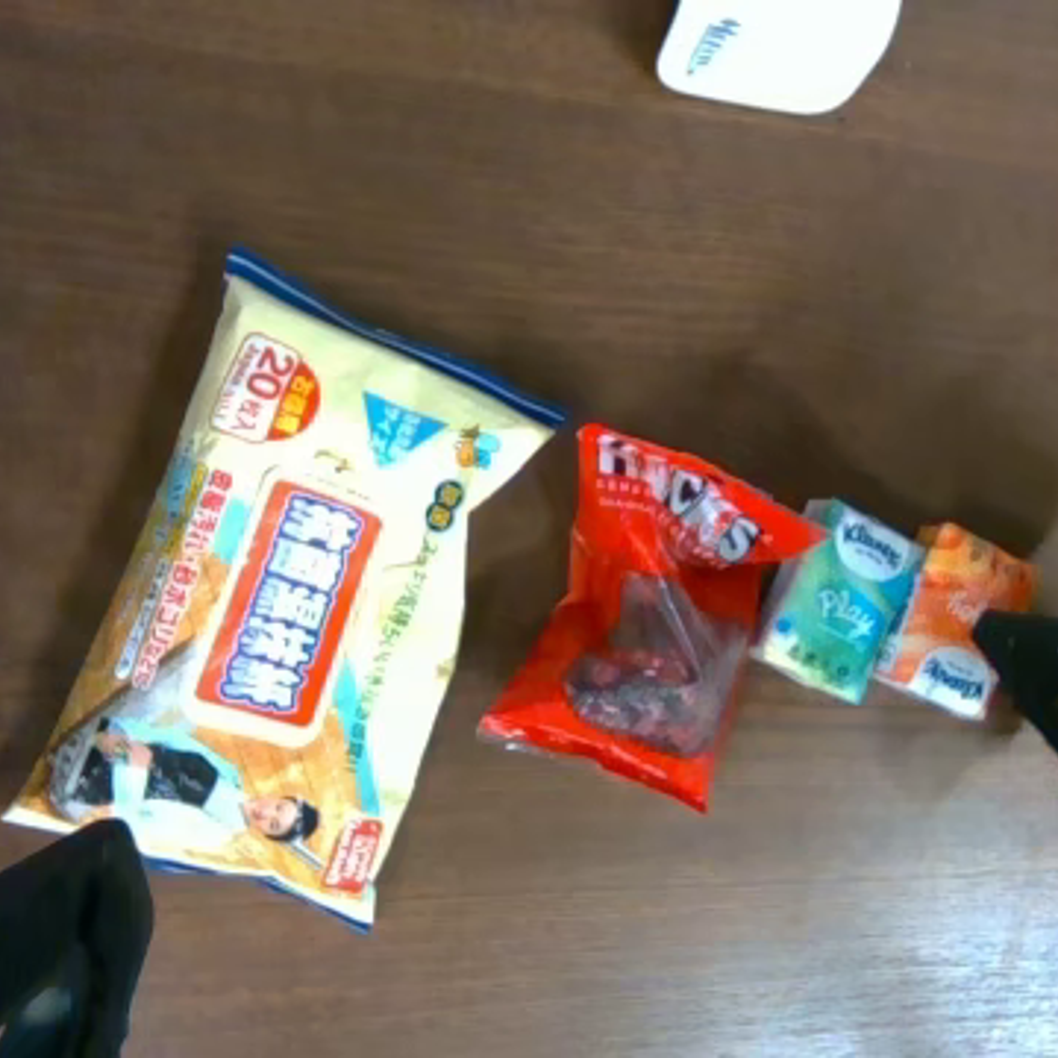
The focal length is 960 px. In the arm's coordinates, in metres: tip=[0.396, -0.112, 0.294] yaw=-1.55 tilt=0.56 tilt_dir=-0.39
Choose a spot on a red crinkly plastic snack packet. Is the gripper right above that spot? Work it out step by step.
Red crinkly plastic snack packet: pixel (615, 700)
Going straight down, the gripper lands at: (441, 653)
Error right in the picture ≈ 0.064 m
Error up in the picture ≈ -0.017 m
Picture right, in the arm's axes = (cos(yaw), sin(yaw)) = (cos(-1.55), sin(-1.55)) = (0.021, -1.000)
Picture up, in the arm's axes = (-sin(yaw), cos(yaw)) = (1.000, 0.021)
Move = error right · picture right + error up · picture up = 0.064 · (0.021, -1.000) + (-0.017) · (1.000, 0.021) = (-0.016, -0.064) m
New position = tip + move = (0.396, -0.112) + (-0.016, -0.064) = (0.380, -0.176) m
Distance to move = √((-0.016)² + (-0.064)²) = 0.066 m
Lined up (within 0.02 m)? 0.066 ≥ 0.02, so no
